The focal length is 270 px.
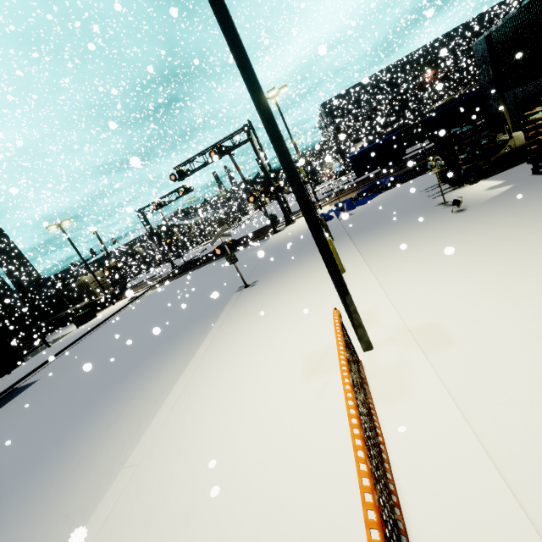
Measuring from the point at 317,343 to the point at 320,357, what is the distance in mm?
487

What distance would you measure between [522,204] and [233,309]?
361 inches

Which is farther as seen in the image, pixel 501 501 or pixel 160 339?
pixel 160 339

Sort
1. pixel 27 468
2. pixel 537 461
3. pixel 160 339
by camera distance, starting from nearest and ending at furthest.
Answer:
pixel 537 461 < pixel 27 468 < pixel 160 339

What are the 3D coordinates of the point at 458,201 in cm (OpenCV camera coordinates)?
(607, -223, 877)

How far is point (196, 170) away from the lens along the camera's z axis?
2412cm

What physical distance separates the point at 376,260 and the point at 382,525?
7.51 m

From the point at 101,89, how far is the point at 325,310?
27.3 feet

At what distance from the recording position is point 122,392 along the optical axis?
8.41 meters

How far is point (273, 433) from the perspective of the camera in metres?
3.95

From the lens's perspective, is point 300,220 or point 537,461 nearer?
point 537,461

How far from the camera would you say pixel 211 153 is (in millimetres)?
22391

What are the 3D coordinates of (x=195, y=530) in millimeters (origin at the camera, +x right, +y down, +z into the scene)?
(-889, 3046, 3180)

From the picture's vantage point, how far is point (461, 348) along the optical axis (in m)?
3.99

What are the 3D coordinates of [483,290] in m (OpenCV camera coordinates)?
(3.88, 0.35, 4.93)

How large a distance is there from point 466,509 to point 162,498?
3.72 metres

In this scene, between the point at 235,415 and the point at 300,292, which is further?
the point at 300,292

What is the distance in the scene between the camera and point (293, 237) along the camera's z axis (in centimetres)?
1761

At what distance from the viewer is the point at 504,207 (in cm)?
769

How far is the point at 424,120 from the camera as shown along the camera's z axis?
20.0m

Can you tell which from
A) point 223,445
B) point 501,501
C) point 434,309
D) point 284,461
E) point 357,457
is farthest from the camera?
point 434,309

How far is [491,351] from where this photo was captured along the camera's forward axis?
147 inches

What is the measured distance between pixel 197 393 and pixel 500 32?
55.4ft
